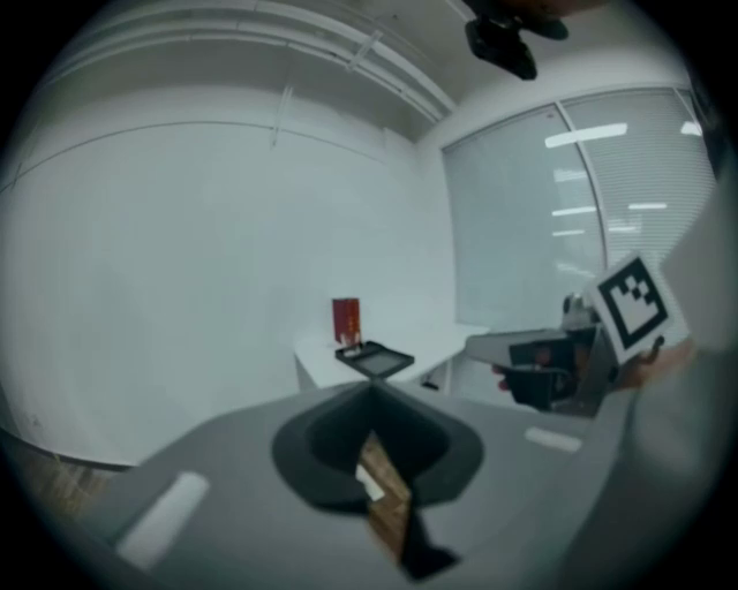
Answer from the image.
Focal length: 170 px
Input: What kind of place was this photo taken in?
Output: An indoor room with white walls
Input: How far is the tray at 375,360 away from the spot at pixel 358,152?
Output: ~143 centimeters.
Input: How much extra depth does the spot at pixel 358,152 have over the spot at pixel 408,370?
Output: ~46 centimeters.
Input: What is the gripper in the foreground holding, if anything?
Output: It doesn't clearly appear to be holding anything.
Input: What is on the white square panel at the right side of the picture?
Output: A black-and-white square marker pattern
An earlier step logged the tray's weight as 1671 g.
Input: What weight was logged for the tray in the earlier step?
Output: 1671 g
